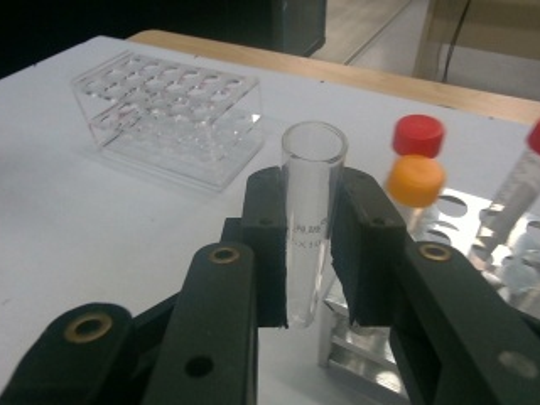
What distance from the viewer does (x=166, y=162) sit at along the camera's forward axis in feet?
1.14

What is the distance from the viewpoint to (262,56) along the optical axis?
0.58 m

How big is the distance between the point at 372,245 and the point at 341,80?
482mm

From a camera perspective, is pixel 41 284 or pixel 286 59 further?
pixel 286 59

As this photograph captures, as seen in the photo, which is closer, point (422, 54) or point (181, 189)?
point (181, 189)

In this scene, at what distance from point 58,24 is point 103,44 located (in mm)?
485

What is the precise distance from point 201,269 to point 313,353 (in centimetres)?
17.5

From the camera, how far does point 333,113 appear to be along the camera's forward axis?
1.352 feet

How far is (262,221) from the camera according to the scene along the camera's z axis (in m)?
0.08

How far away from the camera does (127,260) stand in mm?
279

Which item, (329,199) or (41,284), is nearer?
(329,199)

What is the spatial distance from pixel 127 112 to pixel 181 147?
9.1cm

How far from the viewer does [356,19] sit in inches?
104.20

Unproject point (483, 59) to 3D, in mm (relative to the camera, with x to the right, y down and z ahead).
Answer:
(1241, -829, 2079)

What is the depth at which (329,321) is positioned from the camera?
17.6 centimetres

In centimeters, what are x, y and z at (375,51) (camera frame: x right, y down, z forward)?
(64.6, -92.3, 221.6)

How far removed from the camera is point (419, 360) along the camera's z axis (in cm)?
7.1
